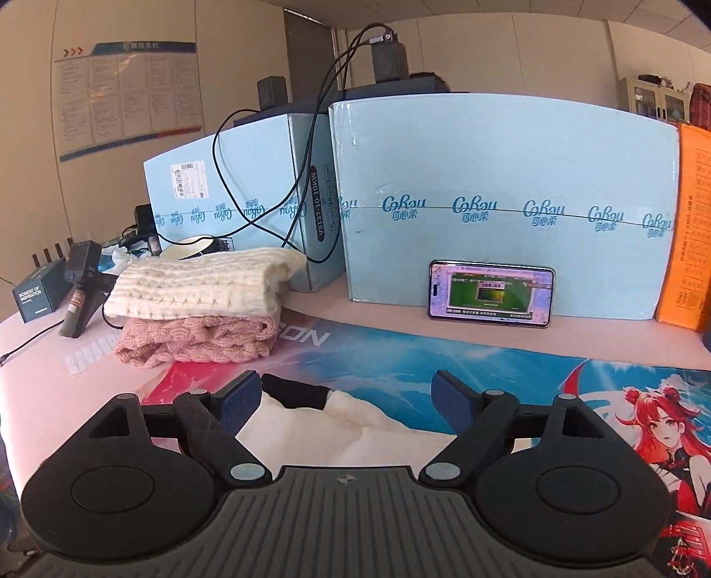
Query: i need the depth for the white garment near x=351, y=427
Result: The estimated depth of the white garment near x=351, y=427 from the camera is 0.245 meters.
Query: Distance of the colourful mat near x=511, y=360 from the lens?
Result: The camera is separated from the colourful mat near x=511, y=360 by 0.307 meters.
Query: What distance is the folded cream sweater from the camera at?
Result: The folded cream sweater sits 0.329 meters from the camera.
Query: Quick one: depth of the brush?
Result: I don't see the brush anywhere in the frame.
Query: Estimate how far from the lens the folded pink sweater is.
Result: The folded pink sweater has a depth from the camera of 0.337 meters.
Query: What's the depth of the surface at x=408, y=96 in this frame?
Result: The camera sees the surface at x=408, y=96 at a depth of 0.320 meters.
